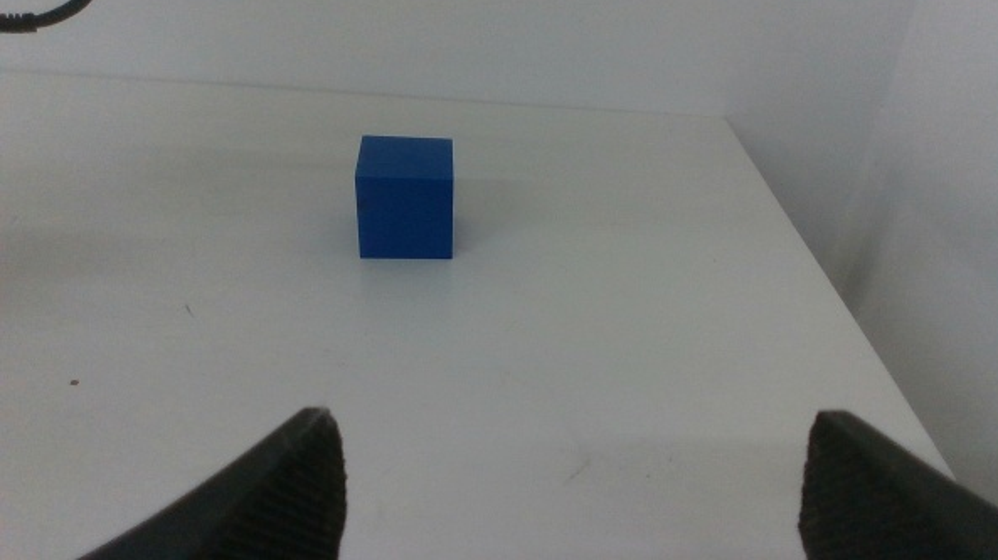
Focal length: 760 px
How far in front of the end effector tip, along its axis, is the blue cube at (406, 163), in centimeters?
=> The blue cube at (406, 163) is 31.2 cm ahead.
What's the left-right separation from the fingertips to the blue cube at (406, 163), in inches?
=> Approximately 3.1 in left.
